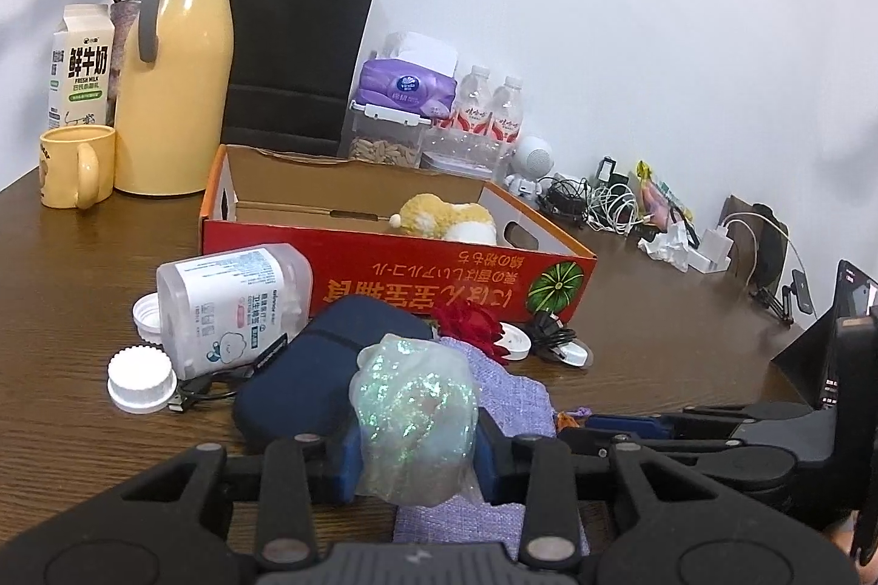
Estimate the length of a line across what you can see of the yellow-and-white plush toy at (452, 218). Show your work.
True span ≈ 10.0 cm
Edge pixels: (400, 211), (494, 225)
Span in pixels = sqrt((494 - 400)^2 + (225 - 211)^2) = 95 px
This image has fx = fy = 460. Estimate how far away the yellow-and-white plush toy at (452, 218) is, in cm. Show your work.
Depth = focal length * true span / span in pixels = 460 * 10.0 / 95 = 48.4 cm
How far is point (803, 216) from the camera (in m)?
1.214
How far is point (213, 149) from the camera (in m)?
0.488
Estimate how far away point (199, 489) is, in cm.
7.4
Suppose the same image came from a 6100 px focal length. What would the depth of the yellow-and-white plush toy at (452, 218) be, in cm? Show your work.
Depth = focal length * true span / span in pixels = 6100 * 10.0 / 95 = 642.1 cm
